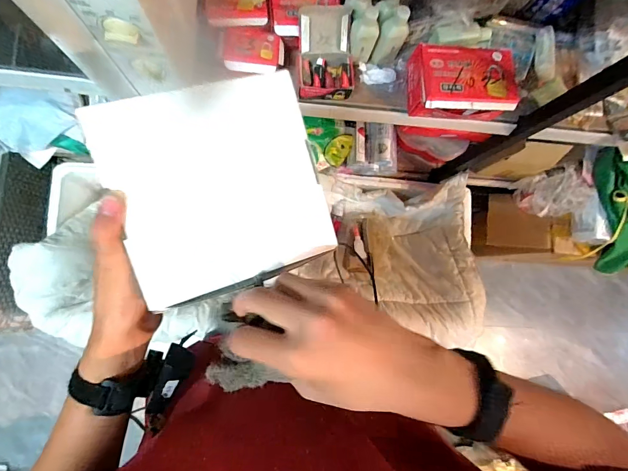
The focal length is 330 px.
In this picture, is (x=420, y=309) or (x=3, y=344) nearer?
(x=420, y=309)

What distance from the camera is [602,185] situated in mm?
1054

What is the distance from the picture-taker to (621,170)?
1.03 m

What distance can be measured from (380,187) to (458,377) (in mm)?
848

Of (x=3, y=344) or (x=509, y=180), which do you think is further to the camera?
(x=3, y=344)

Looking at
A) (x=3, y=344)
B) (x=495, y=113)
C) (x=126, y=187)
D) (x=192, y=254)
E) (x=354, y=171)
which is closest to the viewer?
(x=126, y=187)

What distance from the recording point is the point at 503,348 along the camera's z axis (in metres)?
1.60

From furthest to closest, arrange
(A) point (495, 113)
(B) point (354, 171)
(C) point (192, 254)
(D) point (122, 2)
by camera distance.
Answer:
1. (B) point (354, 171)
2. (A) point (495, 113)
3. (D) point (122, 2)
4. (C) point (192, 254)

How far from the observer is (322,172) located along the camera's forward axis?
96.8 centimetres

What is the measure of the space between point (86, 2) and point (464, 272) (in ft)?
3.40

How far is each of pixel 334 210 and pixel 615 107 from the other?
0.70 metres

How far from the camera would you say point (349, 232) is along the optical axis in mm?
1063

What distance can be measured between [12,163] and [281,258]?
1.28 meters

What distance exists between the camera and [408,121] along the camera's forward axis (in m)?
0.65

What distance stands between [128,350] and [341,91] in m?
0.52

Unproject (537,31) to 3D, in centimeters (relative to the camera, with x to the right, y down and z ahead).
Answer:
(44.8, -40.9, 67.2)

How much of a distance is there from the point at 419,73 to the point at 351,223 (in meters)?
0.54

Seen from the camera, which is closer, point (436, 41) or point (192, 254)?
point (192, 254)

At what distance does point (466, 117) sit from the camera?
63.5 cm

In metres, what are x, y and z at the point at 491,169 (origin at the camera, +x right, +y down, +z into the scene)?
(0.584, -0.220, 1.104)

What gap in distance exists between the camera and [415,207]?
39.92 inches

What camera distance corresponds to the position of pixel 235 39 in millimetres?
566

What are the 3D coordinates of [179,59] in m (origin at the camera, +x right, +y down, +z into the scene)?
(-0.194, -0.254, 0.483)
